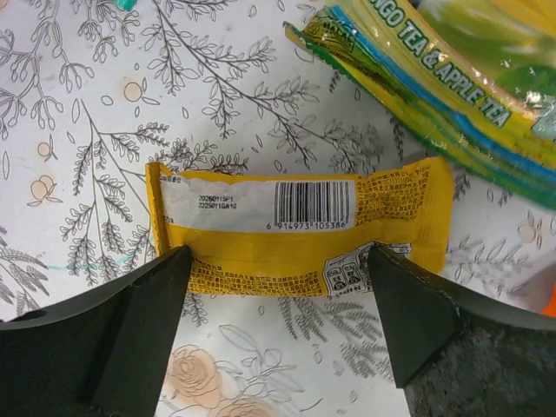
Operator: The point at x=45, y=322 or the point at x=407, y=295: which one is farther away from the camera?
Robot: The point at x=407, y=295 is more distant.
Operator: Can you tell how far the point at x=40, y=107 is from the camera?
Robot: 165 millimetres or so.
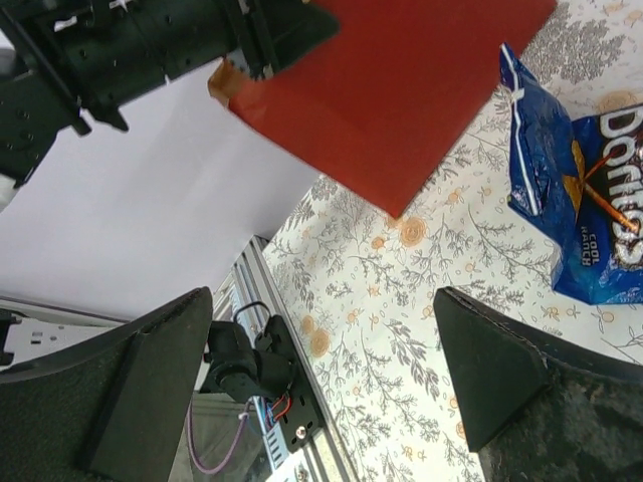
Operator: The point at x=531, y=153 or the point at x=204, y=276: which one is farther away from the camera?
Robot: The point at x=204, y=276 is more distant.
Operator: Can you tell how far the point at x=25, y=147 is from the camera?
Robot: 256 millimetres or so.
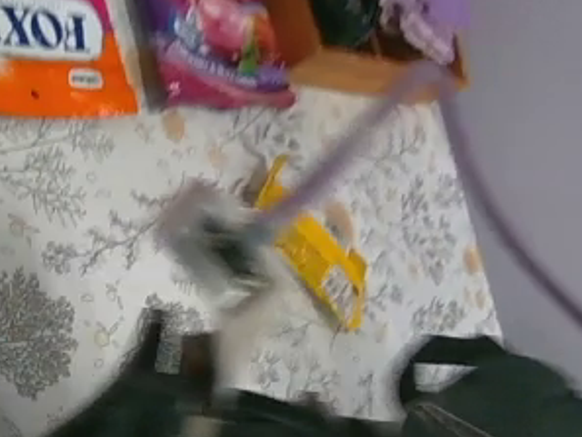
Operator: The point at x=216, y=6 or the point at x=453, y=57: which one is farther away from the camera?
Robot: The point at x=453, y=57 is more distant.
Operator: Can you tell how far the point at x=44, y=249 is from the camera?
Robot: 379 millimetres or so.
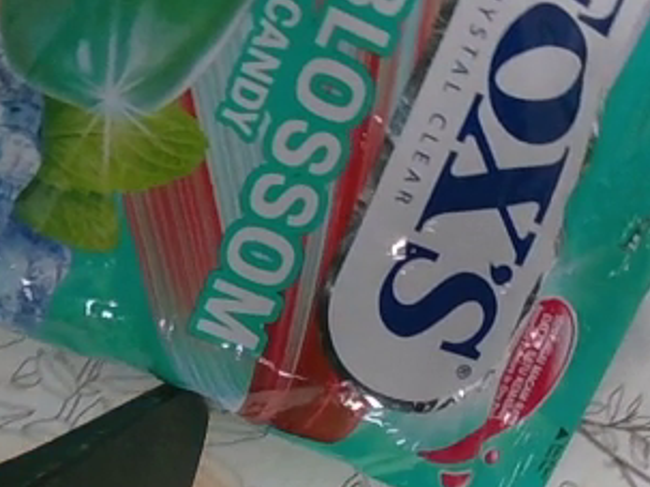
Operator: The point at x=211, y=475 or the point at x=301, y=277: which one is farther away from the camera?
Robot: The point at x=211, y=475 is more distant.
Operator: Can you tell how far the point at x=425, y=164 is from the camera?
Robot: 124 millimetres or so.
